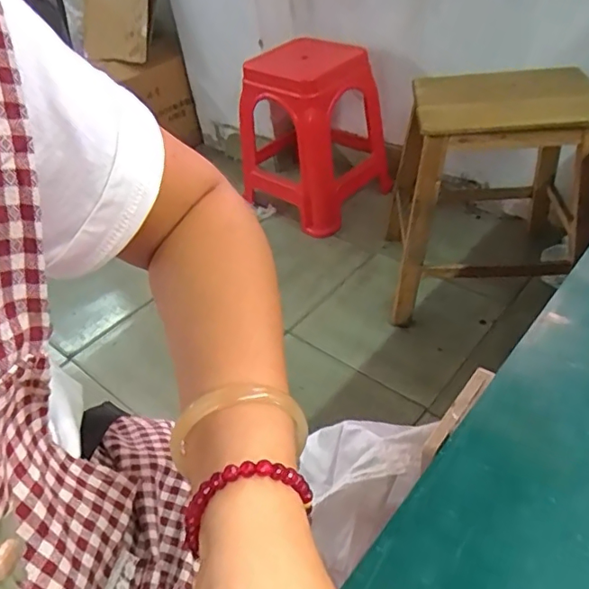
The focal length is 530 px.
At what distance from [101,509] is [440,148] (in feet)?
3.22

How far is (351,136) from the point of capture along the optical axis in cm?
177.9

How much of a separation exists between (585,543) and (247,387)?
0.582ft

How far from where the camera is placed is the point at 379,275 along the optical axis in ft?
4.89

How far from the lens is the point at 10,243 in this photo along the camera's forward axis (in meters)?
0.20

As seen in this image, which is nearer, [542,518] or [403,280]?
[542,518]

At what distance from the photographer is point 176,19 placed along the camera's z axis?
178.7cm

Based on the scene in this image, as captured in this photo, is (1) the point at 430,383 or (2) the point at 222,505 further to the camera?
(1) the point at 430,383

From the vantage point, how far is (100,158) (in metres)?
0.26

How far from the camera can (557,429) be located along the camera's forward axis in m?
0.29

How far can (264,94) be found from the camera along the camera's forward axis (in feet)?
5.02

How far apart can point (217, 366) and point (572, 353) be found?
224 millimetres

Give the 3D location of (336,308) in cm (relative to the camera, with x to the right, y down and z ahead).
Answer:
(10.8, 3.6, 136.2)

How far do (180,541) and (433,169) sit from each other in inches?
36.65

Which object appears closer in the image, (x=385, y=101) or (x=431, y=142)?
(x=431, y=142)

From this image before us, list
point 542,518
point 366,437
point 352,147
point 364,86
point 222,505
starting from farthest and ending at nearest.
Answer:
1. point 352,147
2. point 364,86
3. point 366,437
4. point 542,518
5. point 222,505

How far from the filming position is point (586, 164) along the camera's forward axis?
1115mm

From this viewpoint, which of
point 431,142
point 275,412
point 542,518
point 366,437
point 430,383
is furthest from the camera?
point 430,383

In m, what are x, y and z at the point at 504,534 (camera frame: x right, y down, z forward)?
(0.102, 0.116, 0.256)

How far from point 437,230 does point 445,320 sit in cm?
33.4

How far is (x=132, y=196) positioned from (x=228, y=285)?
67 millimetres

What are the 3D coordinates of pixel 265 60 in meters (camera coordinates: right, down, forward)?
(-0.080, -0.635, 1.441)

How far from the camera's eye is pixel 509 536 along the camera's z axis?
0.837ft
